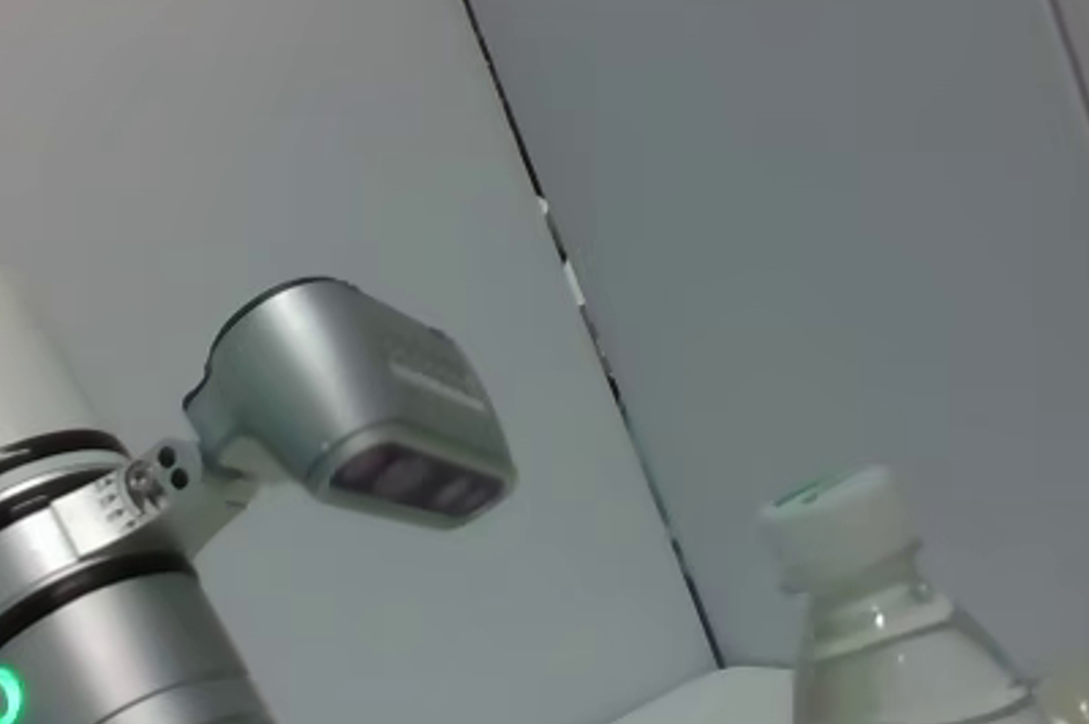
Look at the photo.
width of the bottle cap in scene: 3.0 centimetres
